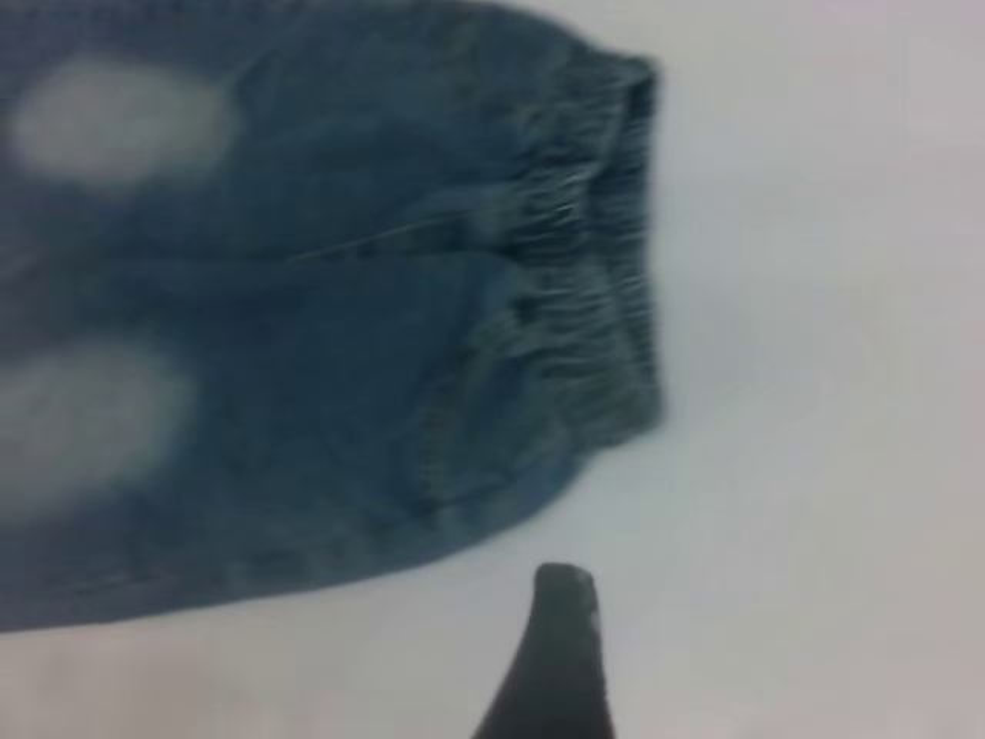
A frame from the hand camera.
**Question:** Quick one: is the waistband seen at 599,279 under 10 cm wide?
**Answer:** Yes

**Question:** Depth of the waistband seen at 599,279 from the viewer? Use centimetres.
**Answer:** Somewhere near 50.7 cm.

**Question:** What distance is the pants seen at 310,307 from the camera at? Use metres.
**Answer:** Approximately 0.536 m.

